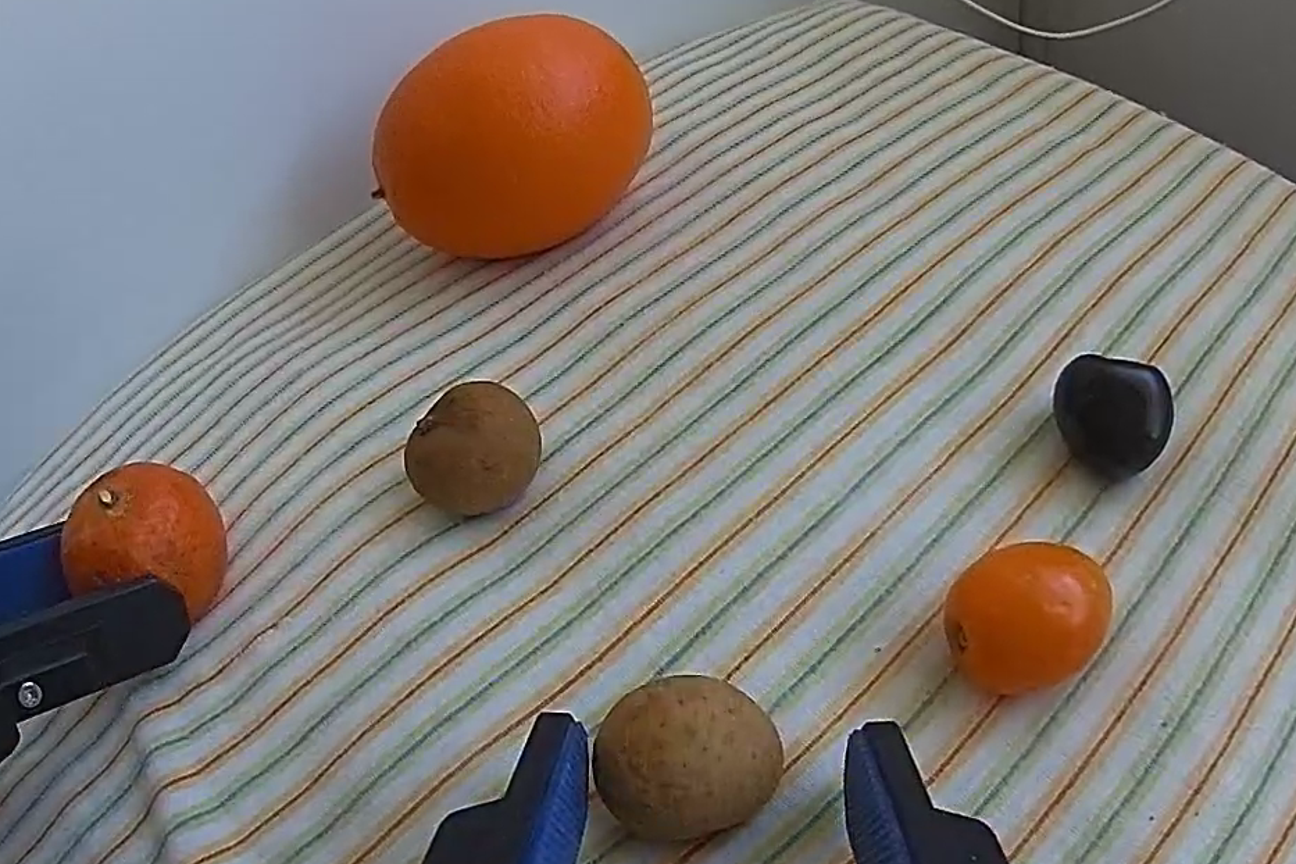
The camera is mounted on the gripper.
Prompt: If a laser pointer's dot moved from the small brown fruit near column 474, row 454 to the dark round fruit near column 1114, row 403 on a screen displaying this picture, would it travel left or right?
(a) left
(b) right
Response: b

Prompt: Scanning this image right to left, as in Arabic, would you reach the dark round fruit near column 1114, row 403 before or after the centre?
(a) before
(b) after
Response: a

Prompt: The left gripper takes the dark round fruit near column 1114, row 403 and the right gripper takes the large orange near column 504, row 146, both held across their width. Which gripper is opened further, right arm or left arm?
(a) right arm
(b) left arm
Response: a

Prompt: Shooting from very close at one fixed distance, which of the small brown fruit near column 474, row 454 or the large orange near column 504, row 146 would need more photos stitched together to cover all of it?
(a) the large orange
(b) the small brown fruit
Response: a

